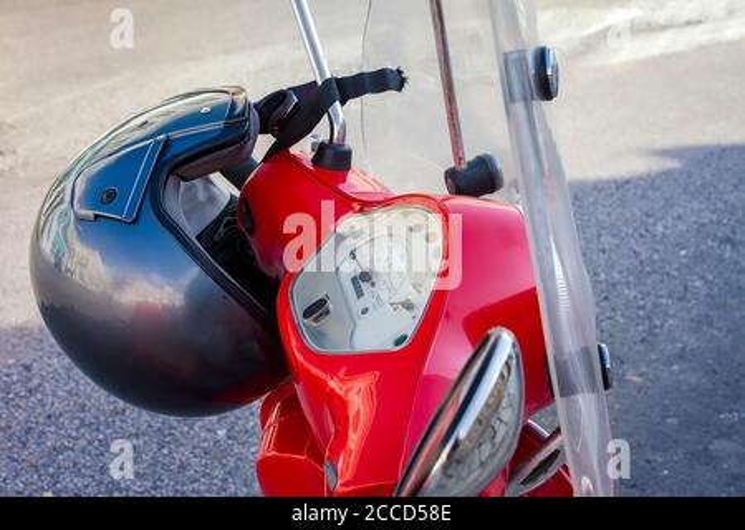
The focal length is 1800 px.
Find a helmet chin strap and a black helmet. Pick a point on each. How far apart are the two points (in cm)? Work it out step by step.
Helmet chin strap: at (317, 103), depth ≈ 147.8 cm
Black helmet: at (159, 260), depth ≈ 139.4 cm
Difference in the image plane ≈ 17.6 cm
Depth difference = 147.8 − 139.4 = 8.4 cm
Distance = √(difference in the image plane² + depth difference²) = √(17.6² + 8.4²) = 19.5 cm
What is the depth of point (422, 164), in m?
1.587
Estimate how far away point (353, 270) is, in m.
1.392
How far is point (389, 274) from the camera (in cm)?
136.9
